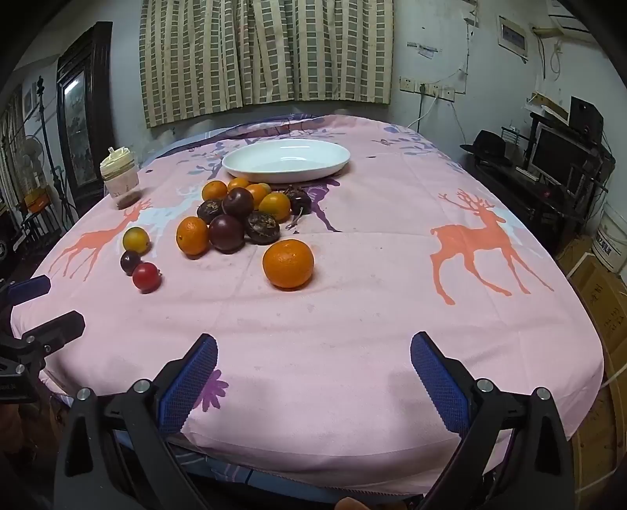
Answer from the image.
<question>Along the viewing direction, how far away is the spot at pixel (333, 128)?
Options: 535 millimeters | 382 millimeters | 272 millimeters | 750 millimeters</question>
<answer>750 millimeters</answer>
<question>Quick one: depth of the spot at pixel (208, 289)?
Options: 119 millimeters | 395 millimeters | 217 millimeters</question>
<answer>217 millimeters</answer>
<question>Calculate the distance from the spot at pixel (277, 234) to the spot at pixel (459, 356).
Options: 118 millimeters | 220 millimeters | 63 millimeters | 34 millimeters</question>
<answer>220 millimeters</answer>
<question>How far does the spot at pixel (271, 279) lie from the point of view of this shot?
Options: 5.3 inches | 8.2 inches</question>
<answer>8.2 inches</answer>
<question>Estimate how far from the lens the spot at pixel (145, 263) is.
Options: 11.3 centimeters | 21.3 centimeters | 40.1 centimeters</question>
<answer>21.3 centimeters</answer>
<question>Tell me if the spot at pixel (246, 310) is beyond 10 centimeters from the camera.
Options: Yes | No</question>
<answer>Yes</answer>
